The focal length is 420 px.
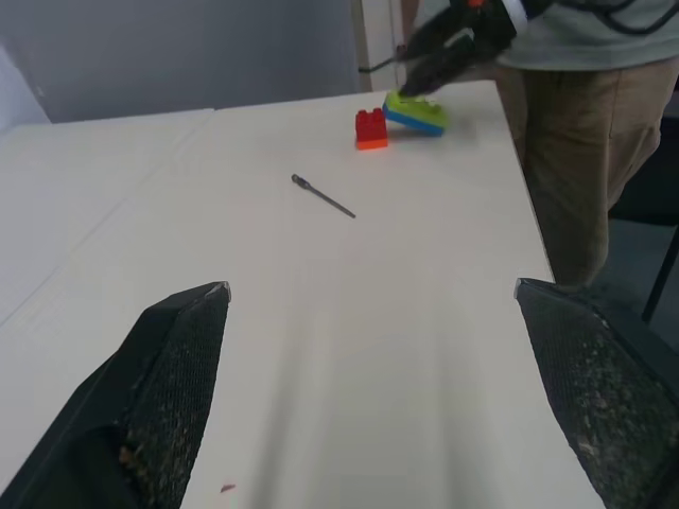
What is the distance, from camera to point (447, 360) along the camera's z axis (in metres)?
0.229

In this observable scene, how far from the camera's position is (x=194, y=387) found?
7.9 centimetres

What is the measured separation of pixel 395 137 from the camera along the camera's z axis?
18.17 inches

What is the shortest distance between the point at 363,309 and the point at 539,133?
0.595m

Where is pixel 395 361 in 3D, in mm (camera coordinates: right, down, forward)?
(31, 60, 234)

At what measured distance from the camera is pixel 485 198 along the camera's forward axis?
13.60 inches

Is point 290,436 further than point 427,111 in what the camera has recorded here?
No

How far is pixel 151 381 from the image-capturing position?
63mm

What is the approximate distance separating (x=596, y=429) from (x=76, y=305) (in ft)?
1.169

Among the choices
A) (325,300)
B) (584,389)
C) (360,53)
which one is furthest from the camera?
(360,53)

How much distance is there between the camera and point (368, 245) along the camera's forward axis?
0.321 metres

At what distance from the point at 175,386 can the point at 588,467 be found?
73mm

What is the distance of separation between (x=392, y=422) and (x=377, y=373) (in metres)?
0.029

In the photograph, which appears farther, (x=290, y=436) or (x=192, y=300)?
(x=290, y=436)

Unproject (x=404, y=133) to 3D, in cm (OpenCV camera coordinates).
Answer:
(7.3, -13.3, 46.8)

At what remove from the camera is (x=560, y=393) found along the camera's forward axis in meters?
0.082

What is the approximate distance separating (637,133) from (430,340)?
0.627m

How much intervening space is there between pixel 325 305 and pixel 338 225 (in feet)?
0.307

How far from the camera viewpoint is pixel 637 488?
0.063 m

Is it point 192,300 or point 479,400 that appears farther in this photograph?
point 479,400

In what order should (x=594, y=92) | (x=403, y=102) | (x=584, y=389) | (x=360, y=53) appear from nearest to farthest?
(x=584, y=389) → (x=403, y=102) → (x=594, y=92) → (x=360, y=53)

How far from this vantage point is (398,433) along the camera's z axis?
20.2 cm

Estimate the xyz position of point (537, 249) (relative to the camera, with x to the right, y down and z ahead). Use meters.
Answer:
(0.136, -0.002, 0.288)
